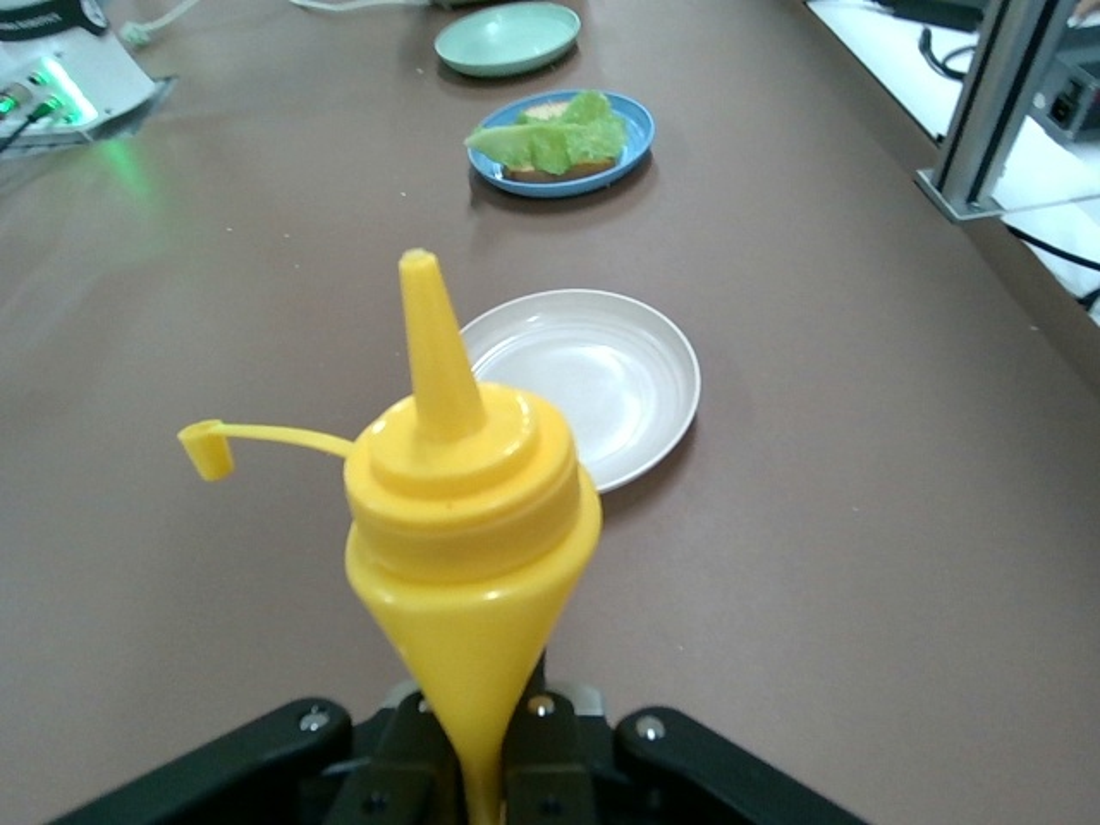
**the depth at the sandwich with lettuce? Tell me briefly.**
Estimated at 66.3 cm.

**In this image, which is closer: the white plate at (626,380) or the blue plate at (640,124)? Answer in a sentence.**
The closer one is the white plate.

